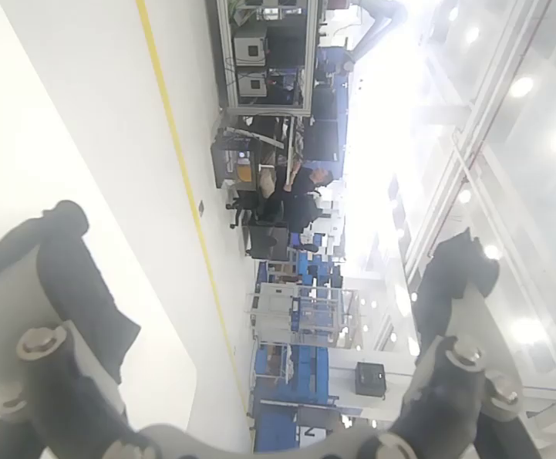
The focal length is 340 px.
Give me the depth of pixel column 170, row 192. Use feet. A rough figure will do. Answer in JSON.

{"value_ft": 8}

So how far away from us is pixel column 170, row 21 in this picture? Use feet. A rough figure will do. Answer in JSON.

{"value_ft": 7}

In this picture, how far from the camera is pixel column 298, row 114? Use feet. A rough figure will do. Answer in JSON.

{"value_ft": 11}

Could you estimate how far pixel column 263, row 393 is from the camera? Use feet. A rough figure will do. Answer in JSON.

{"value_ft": 19}

